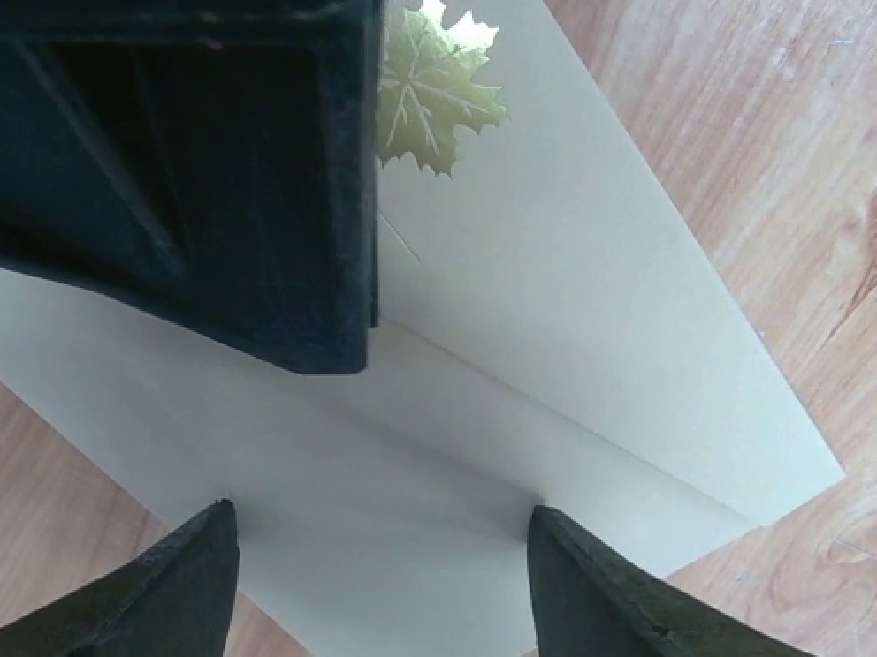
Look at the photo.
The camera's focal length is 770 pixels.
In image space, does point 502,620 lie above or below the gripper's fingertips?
Below
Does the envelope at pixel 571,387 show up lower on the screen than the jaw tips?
Nope
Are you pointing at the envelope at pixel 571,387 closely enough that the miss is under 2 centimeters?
Nope
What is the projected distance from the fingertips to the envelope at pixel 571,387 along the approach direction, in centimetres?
1.2 centimeters
